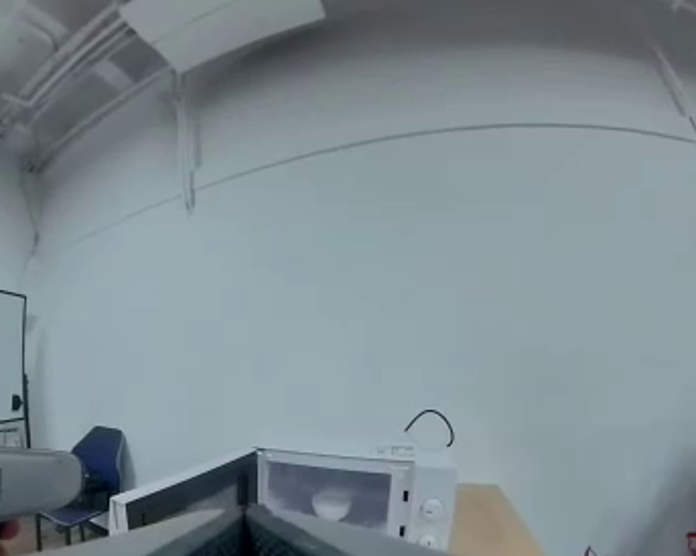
### At what distance from the camera does the spot at pixel x=116, y=343 appear? Give it in m.
That's 1.32 metres.

### How far away from the viewer does the spot at pixel x=256, y=408 sit? Give it in m.
Roughly 1.13 metres from the viewpoint.

### Which is at a greater distance from the camera, the spot at pixel x=212, y=268 or the microwave near x=366, y=488?
The spot at pixel x=212, y=268 is the more distant one.

### Could you estimate how far the spot at pixel x=122, y=303 is from the camera? Give it in m.
It's 1.37 metres away.

### In the actual world, the spot at pixel x=368, y=132 is how far from the microwave near x=366, y=488? Give it in m.
Somewhere around 1.31 metres.

### How far is the spot at pixel x=368, y=132 from me, looking through this camera? Give it in m.
It's about 1.35 metres away.

### Distance between the spot at pixel x=212, y=268 and the spot at pixel x=122, y=303 please
Give it in m.
Around 0.62 metres, point to point.

